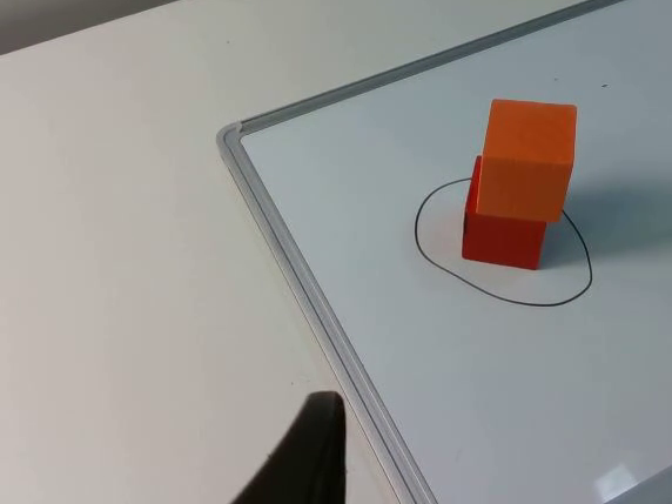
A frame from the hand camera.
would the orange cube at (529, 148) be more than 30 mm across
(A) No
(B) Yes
(B)
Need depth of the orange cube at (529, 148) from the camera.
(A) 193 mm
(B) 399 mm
(B)
